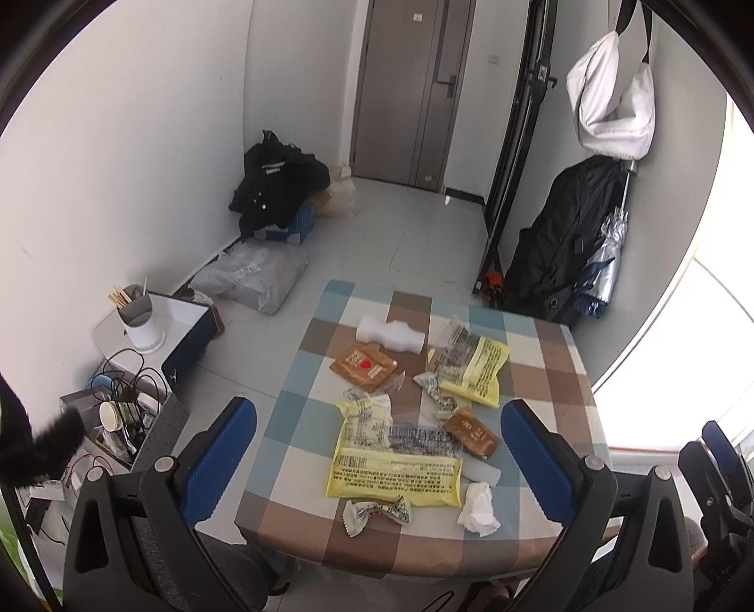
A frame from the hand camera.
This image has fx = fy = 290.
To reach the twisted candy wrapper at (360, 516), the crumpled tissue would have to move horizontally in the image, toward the left.
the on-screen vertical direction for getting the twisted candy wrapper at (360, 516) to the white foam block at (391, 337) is up
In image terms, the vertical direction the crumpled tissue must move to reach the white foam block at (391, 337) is up.
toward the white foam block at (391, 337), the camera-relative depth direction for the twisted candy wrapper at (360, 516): farther
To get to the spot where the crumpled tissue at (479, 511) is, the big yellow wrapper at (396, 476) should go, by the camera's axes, 3.1 in right, 1.3 in down and 1.2 in back.
